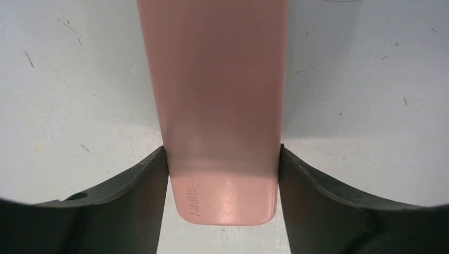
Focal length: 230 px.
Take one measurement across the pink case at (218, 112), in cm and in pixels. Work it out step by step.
Real span ≈ 6.5 cm
Edge pixels: (158, 112), (281, 112)
Apparent span = 281 - 158 = 123 px
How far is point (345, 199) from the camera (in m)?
0.069
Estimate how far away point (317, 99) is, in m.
0.145
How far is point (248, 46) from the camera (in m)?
0.104
